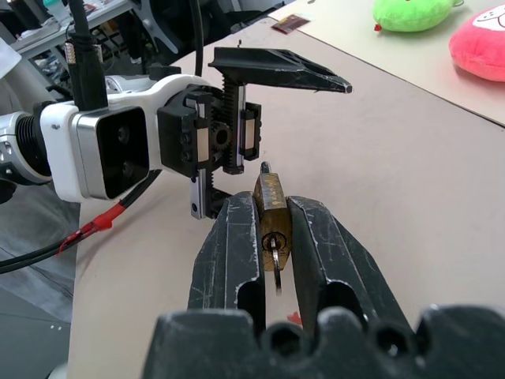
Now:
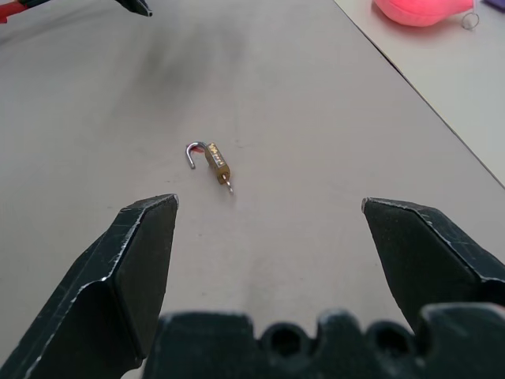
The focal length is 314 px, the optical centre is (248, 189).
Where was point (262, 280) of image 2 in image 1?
out of view
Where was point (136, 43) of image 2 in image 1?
hidden
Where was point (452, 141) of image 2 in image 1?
out of view
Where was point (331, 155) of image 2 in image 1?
[493, 293]
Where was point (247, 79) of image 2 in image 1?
[335, 201]
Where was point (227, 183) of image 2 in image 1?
hidden
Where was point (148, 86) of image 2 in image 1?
hidden
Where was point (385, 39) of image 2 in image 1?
[492, 103]
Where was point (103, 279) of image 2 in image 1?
on the gripper
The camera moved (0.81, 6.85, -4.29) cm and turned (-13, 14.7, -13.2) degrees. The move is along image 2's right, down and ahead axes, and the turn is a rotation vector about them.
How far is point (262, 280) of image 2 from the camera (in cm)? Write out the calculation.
In image 1: out of view, so can't triangulate
Estimated depth ≈ 20.7 cm
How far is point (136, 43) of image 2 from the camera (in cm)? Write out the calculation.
In image 1: hidden, so can't triangulate
Estimated depth ≈ 33.9 cm
